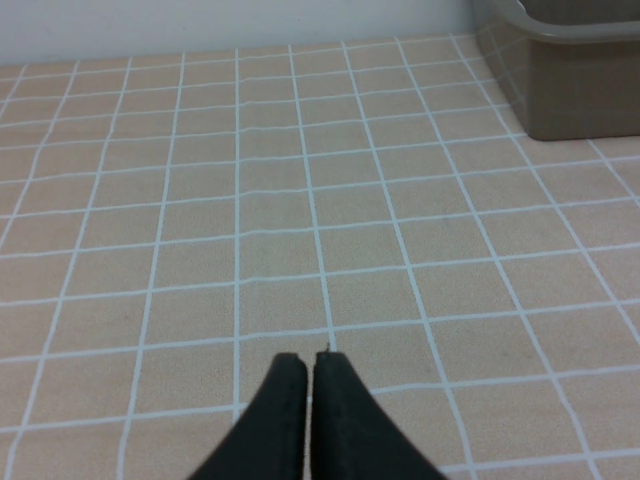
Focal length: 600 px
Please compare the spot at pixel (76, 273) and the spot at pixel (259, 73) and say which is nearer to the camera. spot at pixel (76, 273)
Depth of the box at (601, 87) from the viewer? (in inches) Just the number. 14.9
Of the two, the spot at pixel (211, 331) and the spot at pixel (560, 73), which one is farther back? spot at pixel (560, 73)
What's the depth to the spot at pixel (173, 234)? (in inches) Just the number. 14.4
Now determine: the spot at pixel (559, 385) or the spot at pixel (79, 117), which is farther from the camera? spot at pixel (79, 117)
